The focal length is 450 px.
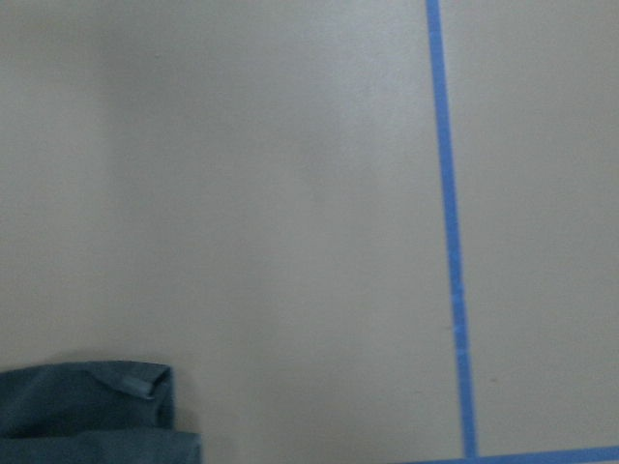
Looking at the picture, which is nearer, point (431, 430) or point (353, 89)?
point (431, 430)

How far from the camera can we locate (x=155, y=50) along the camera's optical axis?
1.135ft

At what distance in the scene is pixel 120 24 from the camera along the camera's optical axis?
34.8 cm

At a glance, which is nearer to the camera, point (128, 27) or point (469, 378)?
point (469, 378)

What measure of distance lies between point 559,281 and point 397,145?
155mm

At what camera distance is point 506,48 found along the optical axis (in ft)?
1.12

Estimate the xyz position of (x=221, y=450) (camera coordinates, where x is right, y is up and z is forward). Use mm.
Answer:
(-63, -156, 316)

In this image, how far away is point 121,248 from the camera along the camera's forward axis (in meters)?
0.33

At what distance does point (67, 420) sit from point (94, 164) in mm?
185

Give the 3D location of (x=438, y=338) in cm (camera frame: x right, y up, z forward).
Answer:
(9.2, -7.8, 32.3)

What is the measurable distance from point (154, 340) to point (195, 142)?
15.0 cm

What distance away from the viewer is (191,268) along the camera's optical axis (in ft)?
1.08

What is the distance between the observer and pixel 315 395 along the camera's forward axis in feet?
1.05

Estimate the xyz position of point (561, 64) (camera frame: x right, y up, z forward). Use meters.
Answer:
(0.191, 0.127, 0.340)

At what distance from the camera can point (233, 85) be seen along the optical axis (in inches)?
13.50

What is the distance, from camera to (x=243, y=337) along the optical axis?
0.32m

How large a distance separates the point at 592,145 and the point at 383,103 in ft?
0.52

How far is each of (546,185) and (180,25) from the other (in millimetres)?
304

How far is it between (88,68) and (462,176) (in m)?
0.30

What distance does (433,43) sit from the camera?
343mm

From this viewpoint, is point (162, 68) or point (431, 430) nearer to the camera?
point (431, 430)
